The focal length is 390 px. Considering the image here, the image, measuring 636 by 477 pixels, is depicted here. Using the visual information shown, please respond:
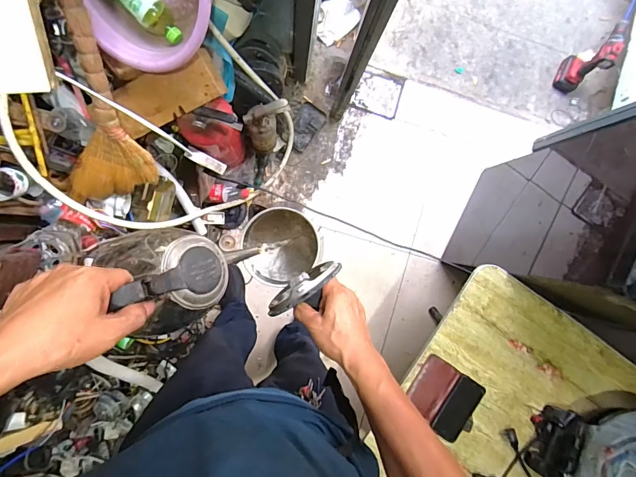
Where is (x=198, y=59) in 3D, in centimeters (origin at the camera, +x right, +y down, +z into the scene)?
(-26.3, -39.4, 84.8)

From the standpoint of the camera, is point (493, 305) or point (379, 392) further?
point (493, 305)

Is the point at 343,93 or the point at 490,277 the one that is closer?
the point at 490,277

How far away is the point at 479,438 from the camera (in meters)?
1.014

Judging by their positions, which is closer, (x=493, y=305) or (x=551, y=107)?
(x=493, y=305)

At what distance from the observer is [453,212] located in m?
1.494

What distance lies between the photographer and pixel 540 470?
1011mm

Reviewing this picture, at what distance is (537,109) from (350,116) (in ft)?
2.635

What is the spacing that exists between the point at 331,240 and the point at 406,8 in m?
0.958

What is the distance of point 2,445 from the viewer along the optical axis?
3.249ft

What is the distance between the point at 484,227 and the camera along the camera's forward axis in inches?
58.78

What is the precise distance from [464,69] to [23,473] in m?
1.959

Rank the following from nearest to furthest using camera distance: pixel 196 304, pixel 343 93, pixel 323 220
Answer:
pixel 196 304 → pixel 343 93 → pixel 323 220

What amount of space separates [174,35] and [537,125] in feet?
4.490

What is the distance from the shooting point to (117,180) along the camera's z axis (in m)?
0.973

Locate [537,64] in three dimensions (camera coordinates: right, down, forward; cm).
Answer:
(90.8, -72.0, 159.6)

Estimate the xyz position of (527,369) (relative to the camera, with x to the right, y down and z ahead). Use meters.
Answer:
(0.558, 0.347, 1.026)

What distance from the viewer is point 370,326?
57.43 inches

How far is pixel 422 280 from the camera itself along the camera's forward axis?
1.470 meters

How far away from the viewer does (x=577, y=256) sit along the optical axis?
1.497m

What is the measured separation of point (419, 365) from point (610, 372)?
54.2 centimetres

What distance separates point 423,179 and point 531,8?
0.869 m

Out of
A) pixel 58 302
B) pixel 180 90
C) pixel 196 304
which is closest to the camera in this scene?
pixel 58 302
